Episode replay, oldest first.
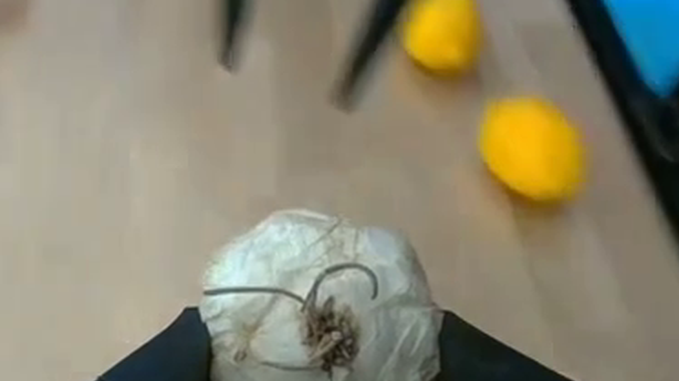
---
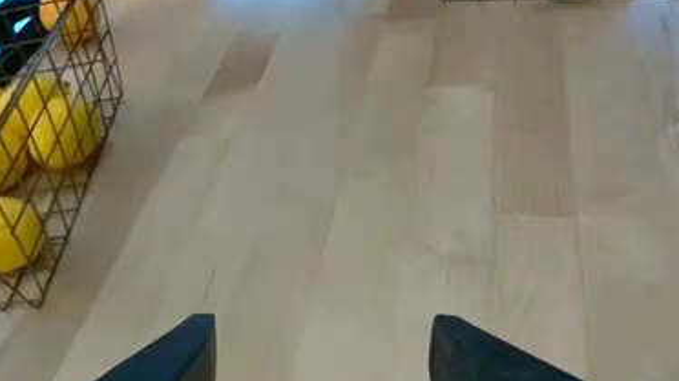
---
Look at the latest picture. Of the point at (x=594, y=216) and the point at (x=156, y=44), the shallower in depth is the point at (x=594, y=216).
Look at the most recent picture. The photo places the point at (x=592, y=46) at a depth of forty-seven centimetres.
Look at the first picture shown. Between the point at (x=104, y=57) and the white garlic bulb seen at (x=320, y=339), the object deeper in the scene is the point at (x=104, y=57).
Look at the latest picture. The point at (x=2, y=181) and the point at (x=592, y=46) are forty-six centimetres apart.
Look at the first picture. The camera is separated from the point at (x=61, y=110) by thirty-nine centimetres.
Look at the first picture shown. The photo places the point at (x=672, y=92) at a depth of forty-one centimetres.
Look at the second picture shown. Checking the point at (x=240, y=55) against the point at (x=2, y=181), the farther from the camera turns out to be the point at (x=240, y=55).
